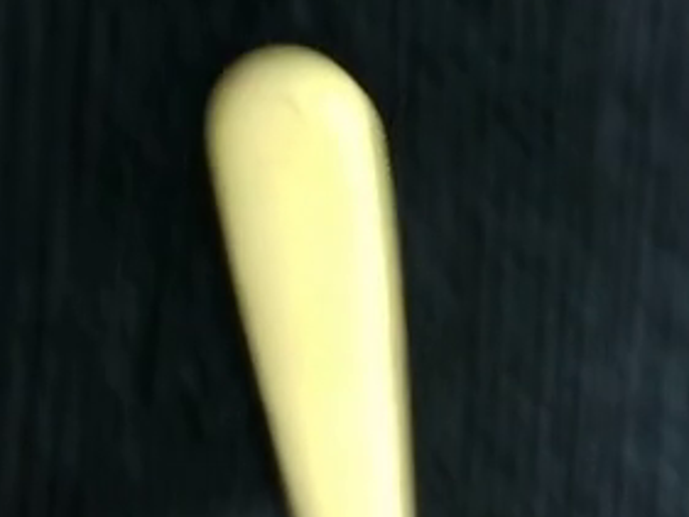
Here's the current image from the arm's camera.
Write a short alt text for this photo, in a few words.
Pale yellow rounded handle on dark surface
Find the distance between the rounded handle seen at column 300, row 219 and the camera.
Approx. 19.2 cm
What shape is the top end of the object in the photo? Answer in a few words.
Smoothly rounded
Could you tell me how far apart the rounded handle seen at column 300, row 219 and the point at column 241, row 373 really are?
Approx. 2.6 cm
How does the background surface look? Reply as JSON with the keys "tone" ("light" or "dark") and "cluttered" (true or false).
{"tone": "dark", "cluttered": false}
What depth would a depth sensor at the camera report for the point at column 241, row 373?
Approx. 20.4 cm
